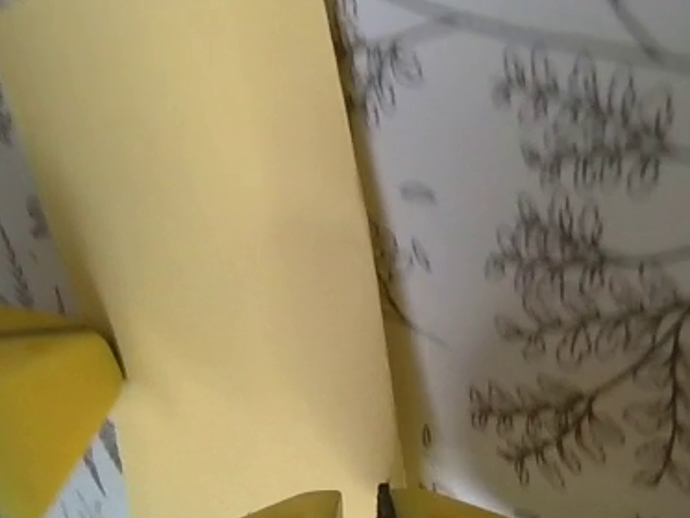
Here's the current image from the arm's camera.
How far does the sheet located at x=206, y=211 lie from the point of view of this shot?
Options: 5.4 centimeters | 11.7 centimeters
11.7 centimeters

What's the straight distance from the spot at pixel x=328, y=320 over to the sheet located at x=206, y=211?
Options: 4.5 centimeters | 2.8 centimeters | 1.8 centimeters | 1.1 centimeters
2.8 centimeters

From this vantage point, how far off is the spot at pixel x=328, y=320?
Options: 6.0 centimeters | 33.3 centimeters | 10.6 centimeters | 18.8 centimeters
10.6 centimeters

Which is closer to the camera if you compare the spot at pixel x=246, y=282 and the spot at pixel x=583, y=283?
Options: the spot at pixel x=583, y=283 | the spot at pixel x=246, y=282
the spot at pixel x=583, y=283

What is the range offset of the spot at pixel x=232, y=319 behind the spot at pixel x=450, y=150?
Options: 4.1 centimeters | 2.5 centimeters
4.1 centimeters

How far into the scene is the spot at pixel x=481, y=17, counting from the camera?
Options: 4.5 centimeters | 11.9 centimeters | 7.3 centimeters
7.3 centimeters

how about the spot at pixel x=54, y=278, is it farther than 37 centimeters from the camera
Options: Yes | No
No

